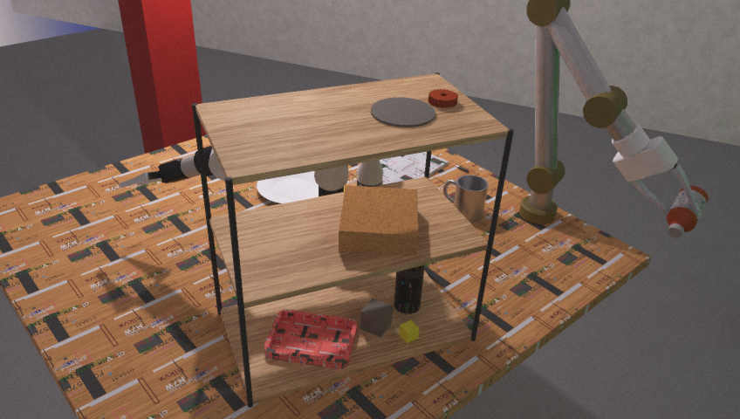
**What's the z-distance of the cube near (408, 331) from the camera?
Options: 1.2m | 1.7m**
1.2m

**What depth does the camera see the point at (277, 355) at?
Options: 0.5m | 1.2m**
1.2m

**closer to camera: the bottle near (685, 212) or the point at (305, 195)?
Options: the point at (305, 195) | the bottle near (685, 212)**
the bottle near (685, 212)

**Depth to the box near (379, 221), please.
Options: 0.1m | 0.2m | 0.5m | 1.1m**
1.1m

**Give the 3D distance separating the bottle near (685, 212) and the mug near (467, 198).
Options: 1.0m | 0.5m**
0.5m

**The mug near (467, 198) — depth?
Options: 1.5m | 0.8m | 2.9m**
1.5m

